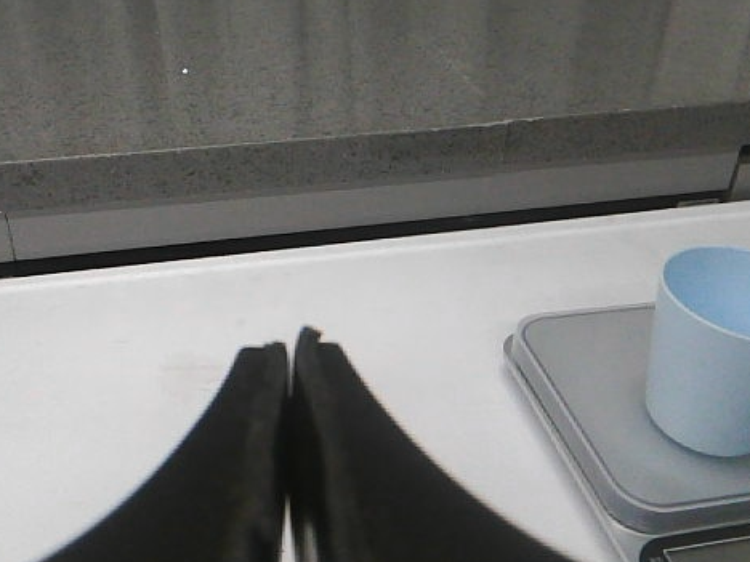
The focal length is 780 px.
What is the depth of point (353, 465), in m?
0.08
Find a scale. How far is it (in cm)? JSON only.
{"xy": [701, 529], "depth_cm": 37.5}
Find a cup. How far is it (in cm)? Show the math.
Location: (723, 370)
Endpoints: (722, 247), (722, 455)
Span in pixels = 455 − 247 = 208 px
True span ≈ 10.3 cm
Distance = focal length × true span ÷ span in pixels = 780 × 10.3 ÷ 208 = 38.6 cm
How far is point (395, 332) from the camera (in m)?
0.53
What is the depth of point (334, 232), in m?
0.63
